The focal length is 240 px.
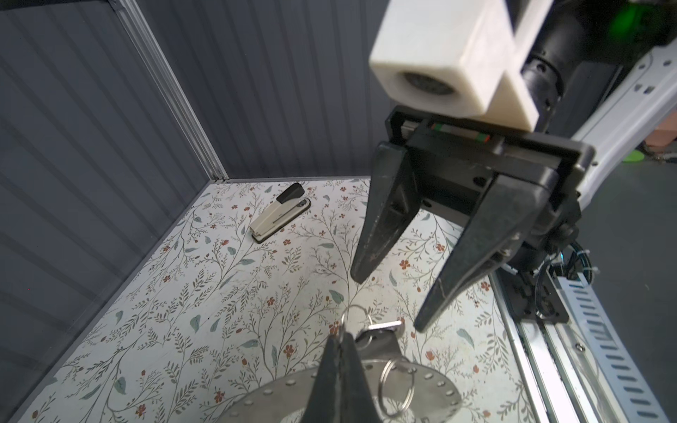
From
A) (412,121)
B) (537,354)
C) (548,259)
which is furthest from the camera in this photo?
(548,259)

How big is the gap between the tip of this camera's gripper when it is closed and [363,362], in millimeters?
16

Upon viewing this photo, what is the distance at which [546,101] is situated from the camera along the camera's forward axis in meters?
0.135

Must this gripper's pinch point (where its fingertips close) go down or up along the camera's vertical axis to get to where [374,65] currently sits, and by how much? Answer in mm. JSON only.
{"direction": "up", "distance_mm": 99}

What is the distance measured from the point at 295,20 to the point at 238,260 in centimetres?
48.5

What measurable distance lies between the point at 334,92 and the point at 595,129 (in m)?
0.468

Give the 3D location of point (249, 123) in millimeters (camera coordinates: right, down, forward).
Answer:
(-252, -231, 668)

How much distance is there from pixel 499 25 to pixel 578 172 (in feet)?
0.252

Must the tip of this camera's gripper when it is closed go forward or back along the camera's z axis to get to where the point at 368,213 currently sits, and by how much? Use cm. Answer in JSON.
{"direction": "forward", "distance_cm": 4.8}

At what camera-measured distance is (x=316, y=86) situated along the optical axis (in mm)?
572

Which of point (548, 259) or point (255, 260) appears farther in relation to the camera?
point (255, 260)

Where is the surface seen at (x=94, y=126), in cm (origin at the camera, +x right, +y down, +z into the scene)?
(-48.9, -16.0, 47.4)

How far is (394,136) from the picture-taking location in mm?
157

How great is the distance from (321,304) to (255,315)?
0.382 ft

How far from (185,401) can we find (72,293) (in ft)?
1.063

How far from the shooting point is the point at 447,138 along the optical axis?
0.128 metres

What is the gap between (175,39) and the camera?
1.822 ft

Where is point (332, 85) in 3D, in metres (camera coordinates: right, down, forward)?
(-0.015, -0.281, 0.565)

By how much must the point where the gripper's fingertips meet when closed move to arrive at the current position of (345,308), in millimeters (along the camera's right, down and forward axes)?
(12, 100, 302)

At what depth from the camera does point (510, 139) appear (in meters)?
0.115

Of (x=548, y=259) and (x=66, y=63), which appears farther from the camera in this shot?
(x=66, y=63)

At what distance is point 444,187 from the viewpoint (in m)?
0.159

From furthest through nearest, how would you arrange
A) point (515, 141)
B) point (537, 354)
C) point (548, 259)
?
point (548, 259) → point (537, 354) → point (515, 141)

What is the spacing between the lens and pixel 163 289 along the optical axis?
18.85 inches

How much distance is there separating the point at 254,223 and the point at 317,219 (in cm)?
13.9

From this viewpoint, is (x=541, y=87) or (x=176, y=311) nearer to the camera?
(x=541, y=87)

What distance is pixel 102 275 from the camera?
493 mm
